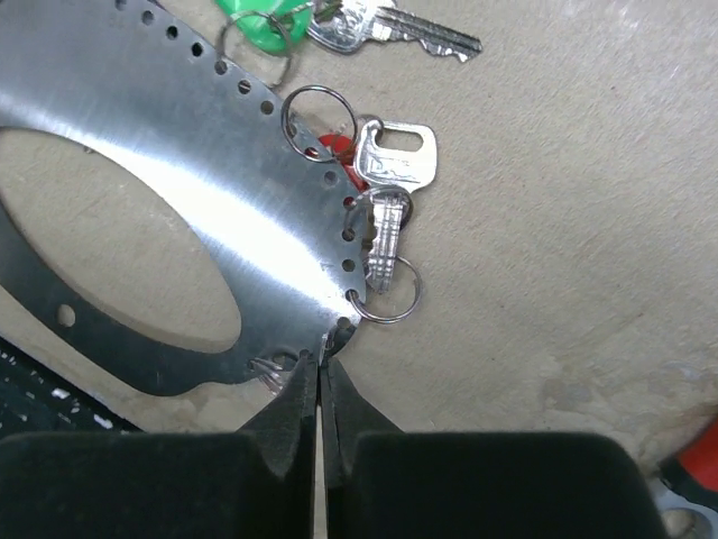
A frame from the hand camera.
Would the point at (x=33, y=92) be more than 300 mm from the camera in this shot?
No
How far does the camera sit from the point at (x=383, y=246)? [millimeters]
159 mm
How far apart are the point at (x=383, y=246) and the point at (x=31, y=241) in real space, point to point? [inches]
5.2 in
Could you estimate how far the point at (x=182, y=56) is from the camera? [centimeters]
15.4 cm
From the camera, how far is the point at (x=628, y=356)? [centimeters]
16.0 cm
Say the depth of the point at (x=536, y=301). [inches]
6.3 in
